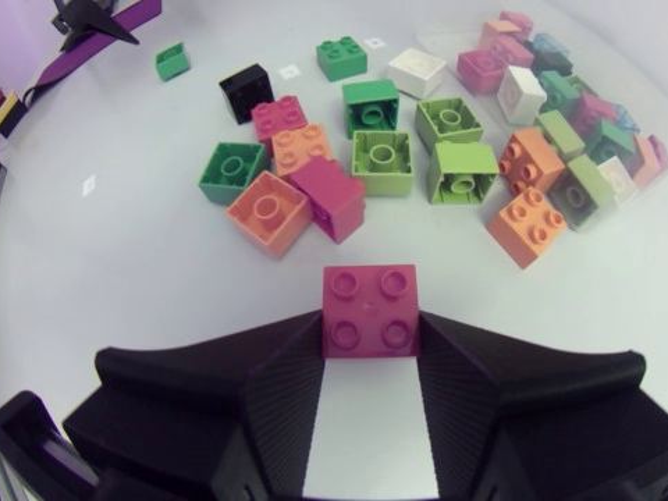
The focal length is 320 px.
When you look at this photo, can you tell me which of the two, the magenta brick near (370, 304) or the green brick near (238, 162), is positioned farther away from the camera that took it?
=> I think the green brick.
Give me the width of the magenta brick near (370, 304), please.
=> Close to 2.9 cm.
What's the camera's distance to the orange brick near (525, 227)?
=> It's 15.0 cm away.
